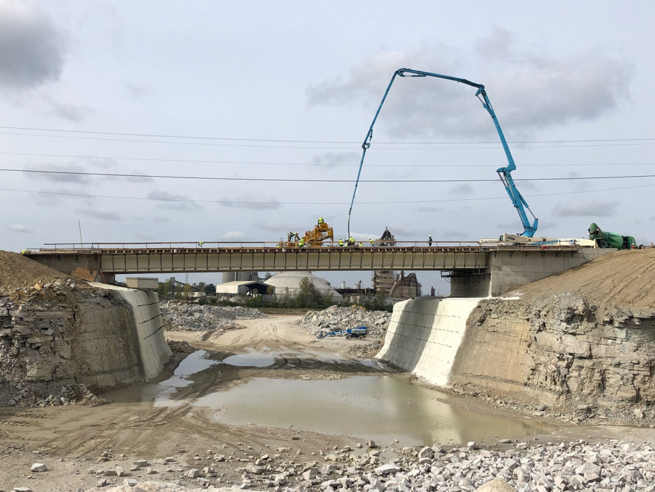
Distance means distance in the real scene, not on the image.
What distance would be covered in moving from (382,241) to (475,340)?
12.0 m

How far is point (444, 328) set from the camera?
36688 millimetres

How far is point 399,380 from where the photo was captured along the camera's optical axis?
36344mm

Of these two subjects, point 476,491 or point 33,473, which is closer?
point 476,491

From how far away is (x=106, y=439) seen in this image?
20.5 meters

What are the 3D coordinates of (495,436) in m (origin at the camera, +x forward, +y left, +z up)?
(22.70, -7.48, -8.48)

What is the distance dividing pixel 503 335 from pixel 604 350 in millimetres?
5978

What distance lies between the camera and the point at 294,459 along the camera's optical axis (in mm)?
18984

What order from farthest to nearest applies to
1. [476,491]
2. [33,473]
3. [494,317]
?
[494,317] > [33,473] > [476,491]

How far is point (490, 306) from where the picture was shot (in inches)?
1284

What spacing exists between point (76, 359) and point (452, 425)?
20.3 meters

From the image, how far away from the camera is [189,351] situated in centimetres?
5066

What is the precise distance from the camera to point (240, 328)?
7600cm

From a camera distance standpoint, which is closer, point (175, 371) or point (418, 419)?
point (418, 419)

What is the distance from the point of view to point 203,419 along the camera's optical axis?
2464 cm

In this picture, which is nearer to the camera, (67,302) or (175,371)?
(67,302)

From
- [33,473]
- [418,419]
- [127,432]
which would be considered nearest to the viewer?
[33,473]

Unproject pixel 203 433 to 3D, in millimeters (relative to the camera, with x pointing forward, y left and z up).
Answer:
(22156, 5408, -8133)

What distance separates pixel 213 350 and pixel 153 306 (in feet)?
39.9

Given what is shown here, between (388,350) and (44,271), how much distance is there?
29.6 metres

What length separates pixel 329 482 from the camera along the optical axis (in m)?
15.8

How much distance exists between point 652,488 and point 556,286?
2162 centimetres

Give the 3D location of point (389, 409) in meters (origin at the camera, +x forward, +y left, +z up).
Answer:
(27.72, -3.36, -8.89)
